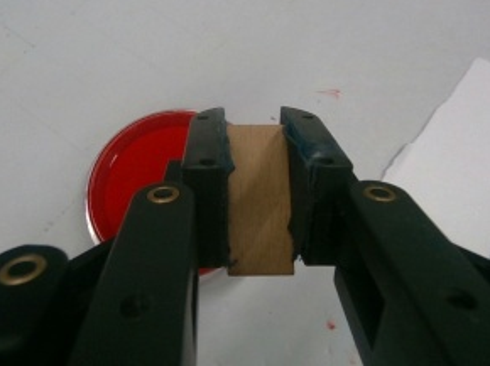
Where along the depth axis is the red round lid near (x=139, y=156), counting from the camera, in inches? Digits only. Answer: 7
